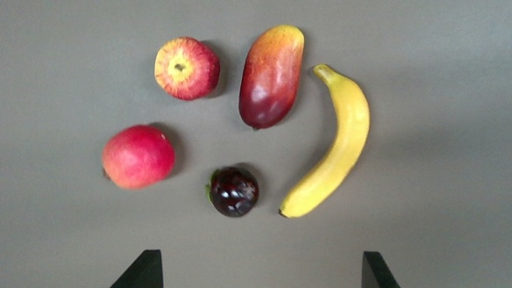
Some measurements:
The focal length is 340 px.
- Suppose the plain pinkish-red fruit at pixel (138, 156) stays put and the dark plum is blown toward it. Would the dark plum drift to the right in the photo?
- No.
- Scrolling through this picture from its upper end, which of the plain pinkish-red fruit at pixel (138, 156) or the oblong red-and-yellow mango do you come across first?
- The oblong red-and-yellow mango.
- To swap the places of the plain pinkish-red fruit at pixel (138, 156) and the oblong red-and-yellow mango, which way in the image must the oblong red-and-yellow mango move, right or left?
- Left.
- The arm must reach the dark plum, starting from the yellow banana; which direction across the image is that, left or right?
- Left.
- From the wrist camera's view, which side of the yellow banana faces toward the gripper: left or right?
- Left.
